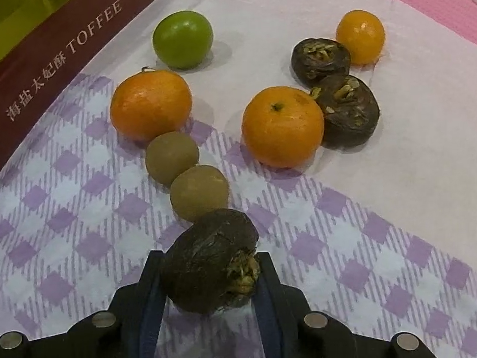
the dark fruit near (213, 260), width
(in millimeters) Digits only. 32
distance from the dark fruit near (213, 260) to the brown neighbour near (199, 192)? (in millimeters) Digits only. 37
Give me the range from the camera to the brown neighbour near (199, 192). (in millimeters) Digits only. 127
